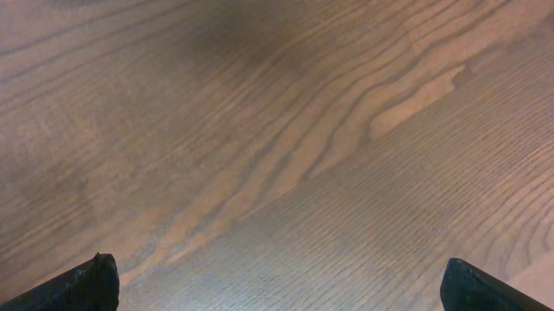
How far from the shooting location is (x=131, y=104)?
0.30m

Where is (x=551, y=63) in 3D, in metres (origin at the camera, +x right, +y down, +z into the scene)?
(0.283, -0.095, 0.335)

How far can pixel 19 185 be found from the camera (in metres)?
0.29

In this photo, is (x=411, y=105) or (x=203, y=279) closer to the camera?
(x=203, y=279)

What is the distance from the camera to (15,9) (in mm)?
309

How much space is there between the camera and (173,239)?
292 millimetres

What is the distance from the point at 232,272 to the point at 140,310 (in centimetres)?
8.6

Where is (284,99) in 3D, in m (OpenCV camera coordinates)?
(0.007, -0.053, 0.313)

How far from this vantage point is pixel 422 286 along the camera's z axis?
29.9 centimetres

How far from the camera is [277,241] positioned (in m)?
0.30

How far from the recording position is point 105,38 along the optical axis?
0.31 meters

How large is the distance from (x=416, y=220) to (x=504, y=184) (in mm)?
98

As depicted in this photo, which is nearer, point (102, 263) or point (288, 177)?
point (102, 263)

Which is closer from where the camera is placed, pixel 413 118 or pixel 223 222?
pixel 223 222

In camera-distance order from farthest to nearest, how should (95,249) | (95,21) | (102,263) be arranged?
(95,21), (95,249), (102,263)

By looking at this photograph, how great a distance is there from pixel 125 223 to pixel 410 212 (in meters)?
0.26

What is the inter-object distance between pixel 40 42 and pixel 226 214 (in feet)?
0.77

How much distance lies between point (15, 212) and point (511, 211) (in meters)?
0.46

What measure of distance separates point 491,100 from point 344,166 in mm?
166

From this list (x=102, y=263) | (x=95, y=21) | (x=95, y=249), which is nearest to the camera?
(x=102, y=263)

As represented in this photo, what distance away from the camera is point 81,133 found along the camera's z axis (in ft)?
0.98

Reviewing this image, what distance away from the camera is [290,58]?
0.32m

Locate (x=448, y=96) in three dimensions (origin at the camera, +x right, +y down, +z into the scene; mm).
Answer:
(170, -59, 324)
